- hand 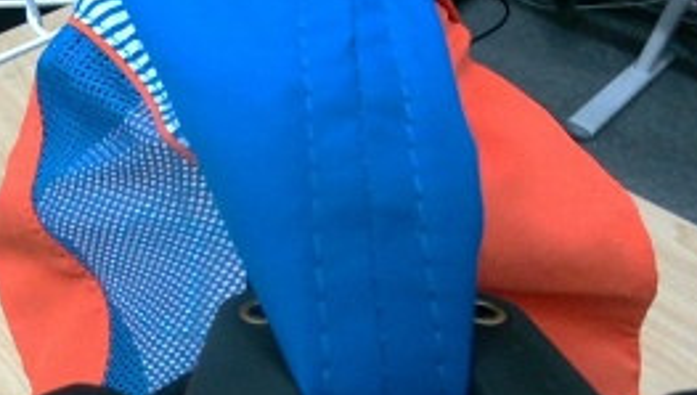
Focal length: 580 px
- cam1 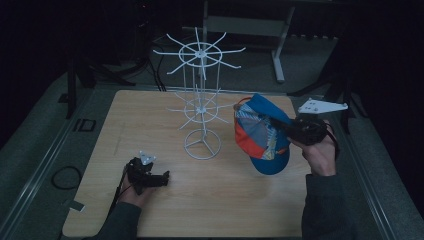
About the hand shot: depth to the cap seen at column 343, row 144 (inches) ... 3
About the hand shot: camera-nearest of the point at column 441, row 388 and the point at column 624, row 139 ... point at column 441, row 388
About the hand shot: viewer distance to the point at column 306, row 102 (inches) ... 3
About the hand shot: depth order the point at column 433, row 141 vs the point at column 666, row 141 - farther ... point at column 666, row 141
